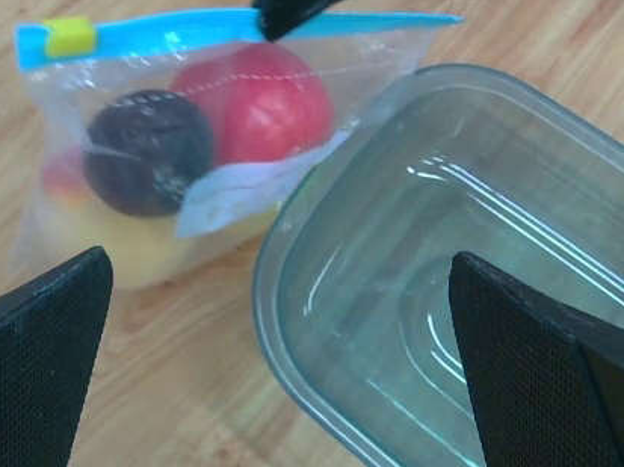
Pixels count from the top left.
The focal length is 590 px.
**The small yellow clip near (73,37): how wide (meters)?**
0.015 meters

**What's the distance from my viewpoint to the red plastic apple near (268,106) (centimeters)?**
24.4 centimeters

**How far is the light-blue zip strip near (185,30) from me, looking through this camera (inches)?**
7.9 inches

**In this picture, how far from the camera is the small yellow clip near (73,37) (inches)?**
6.8 inches

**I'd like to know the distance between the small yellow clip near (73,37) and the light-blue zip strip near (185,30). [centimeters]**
4.1 centimeters

